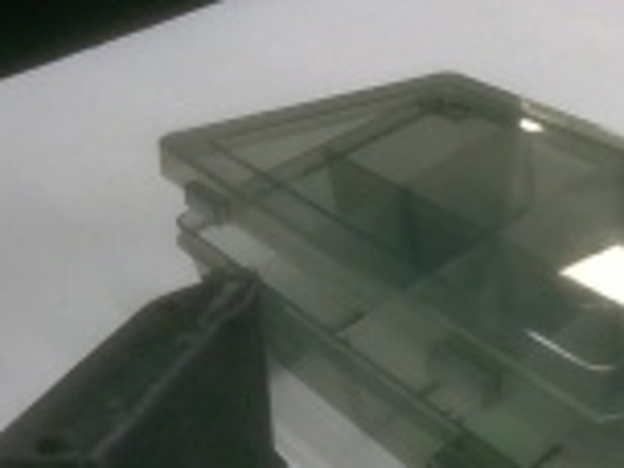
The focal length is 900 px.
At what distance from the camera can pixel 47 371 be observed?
33.9cm

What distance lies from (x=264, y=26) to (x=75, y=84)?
11.3 centimetres

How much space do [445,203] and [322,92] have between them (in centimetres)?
17.4

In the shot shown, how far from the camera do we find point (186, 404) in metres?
0.080

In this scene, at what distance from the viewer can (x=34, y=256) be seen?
15.86 inches

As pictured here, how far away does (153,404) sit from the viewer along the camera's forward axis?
0.247 feet

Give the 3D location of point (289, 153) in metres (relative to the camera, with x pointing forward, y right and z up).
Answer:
(0.338, -0.007, 0.029)

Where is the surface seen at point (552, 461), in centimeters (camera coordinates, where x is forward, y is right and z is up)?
(19.1, 5.3, -5.1)

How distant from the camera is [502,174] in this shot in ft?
1.129

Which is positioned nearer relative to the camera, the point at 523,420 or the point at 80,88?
the point at 523,420

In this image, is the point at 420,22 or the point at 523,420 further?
the point at 420,22

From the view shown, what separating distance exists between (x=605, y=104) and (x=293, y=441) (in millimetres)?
242

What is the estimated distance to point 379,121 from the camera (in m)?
0.359

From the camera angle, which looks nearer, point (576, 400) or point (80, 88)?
point (576, 400)

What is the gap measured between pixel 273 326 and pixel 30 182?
204mm

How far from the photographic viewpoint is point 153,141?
47.0 cm

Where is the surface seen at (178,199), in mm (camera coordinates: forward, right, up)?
(423, -56, 15)

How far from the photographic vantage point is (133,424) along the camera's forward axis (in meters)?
0.072

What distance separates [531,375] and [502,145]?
165mm

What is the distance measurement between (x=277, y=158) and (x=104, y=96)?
0.712 feet

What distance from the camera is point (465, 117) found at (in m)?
0.362
